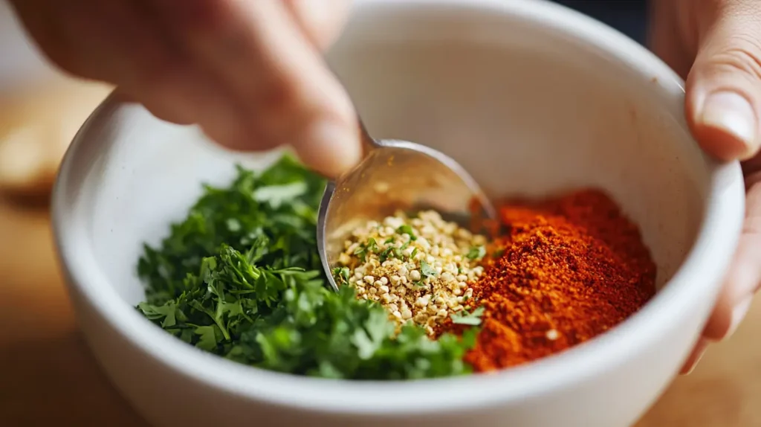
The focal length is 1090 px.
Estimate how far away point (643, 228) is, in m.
0.292
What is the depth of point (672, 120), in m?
0.271
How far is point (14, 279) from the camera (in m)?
0.325
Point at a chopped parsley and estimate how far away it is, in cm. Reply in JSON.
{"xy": [279, 288], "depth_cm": 26.7}
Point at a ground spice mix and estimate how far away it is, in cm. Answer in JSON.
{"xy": [557, 280], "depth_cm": 26.1}
